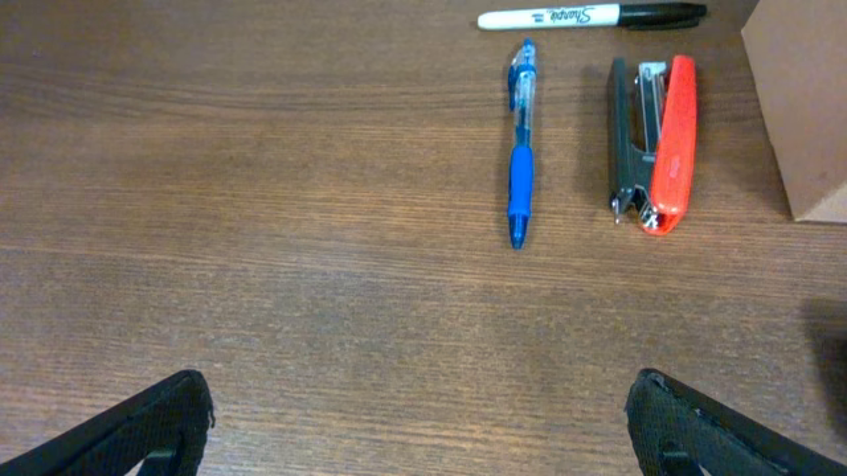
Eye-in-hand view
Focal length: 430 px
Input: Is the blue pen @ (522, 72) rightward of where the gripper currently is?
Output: Yes
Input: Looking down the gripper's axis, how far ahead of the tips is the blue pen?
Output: About 19.8 centimetres
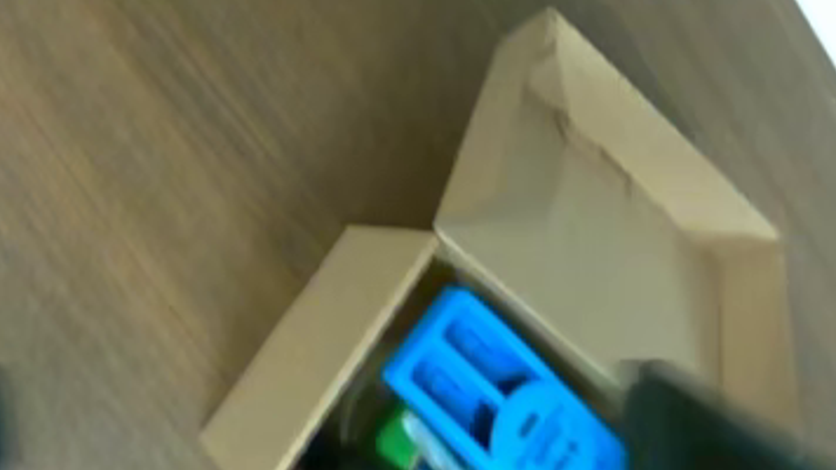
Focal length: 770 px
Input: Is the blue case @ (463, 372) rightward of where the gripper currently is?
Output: Yes
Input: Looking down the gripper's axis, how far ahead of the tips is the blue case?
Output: About 18.0 centimetres
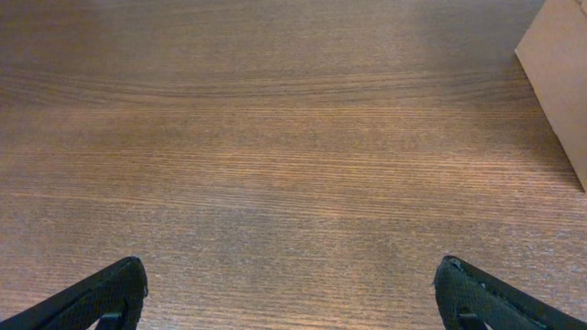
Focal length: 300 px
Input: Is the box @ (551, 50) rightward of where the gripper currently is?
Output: Yes
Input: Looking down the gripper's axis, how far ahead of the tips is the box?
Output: About 15.0 centimetres
